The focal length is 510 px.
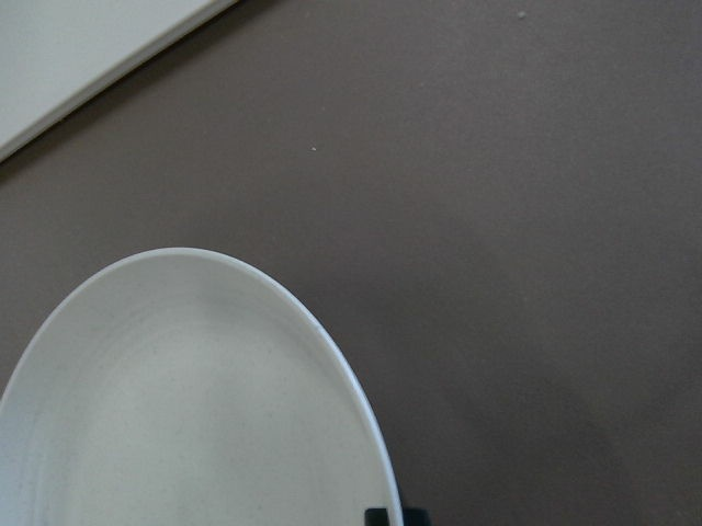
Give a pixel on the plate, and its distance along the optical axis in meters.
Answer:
(188,407), 0.216 meters

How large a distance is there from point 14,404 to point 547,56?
275 millimetres

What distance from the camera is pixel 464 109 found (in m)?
0.212

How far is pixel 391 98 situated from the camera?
0.226 meters

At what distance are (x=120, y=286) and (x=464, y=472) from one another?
158 mm

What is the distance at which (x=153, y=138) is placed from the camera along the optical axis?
0.903 feet

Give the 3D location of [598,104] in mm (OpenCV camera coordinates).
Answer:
(93, -59, 192)

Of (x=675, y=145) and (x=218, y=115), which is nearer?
(x=675, y=145)

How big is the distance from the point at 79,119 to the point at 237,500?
0.777 ft

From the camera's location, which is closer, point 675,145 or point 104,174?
point 675,145

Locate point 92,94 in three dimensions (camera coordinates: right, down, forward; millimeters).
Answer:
(-152, -98, 296)

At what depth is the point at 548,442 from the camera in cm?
17.0

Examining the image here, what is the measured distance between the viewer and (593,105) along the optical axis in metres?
0.192

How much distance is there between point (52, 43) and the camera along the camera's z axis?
33.0 cm

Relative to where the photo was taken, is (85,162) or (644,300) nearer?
(644,300)

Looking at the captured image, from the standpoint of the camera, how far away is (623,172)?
18.3 centimetres

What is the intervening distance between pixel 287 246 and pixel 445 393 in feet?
0.307

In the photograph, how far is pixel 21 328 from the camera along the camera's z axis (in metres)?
0.277
